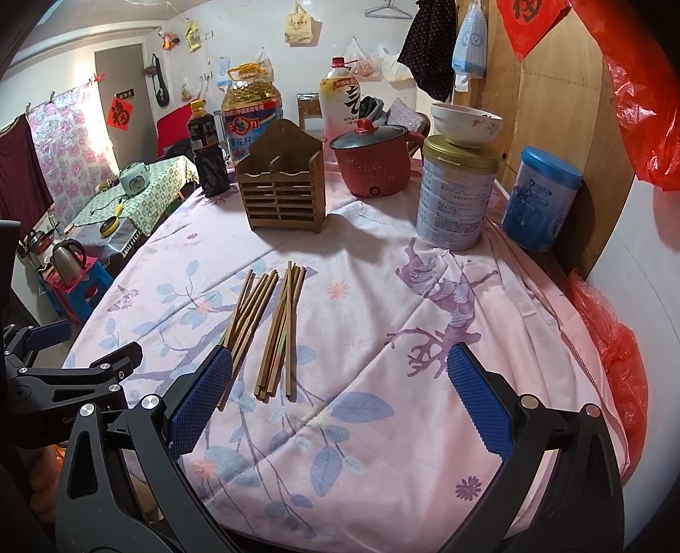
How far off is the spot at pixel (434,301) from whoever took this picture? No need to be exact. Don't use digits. Three hundred forty-four millimetres.
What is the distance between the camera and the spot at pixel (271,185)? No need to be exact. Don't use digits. Four hundred nineteen millimetres.
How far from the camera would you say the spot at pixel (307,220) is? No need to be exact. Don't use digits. Four hundred fifty-five millimetres.
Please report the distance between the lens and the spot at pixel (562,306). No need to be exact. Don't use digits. Two hundred ninety-three millimetres.
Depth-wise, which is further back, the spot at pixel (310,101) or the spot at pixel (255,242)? The spot at pixel (310,101).
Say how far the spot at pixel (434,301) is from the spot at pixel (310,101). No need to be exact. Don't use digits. Two thousand five hundred thirty-six millimetres.
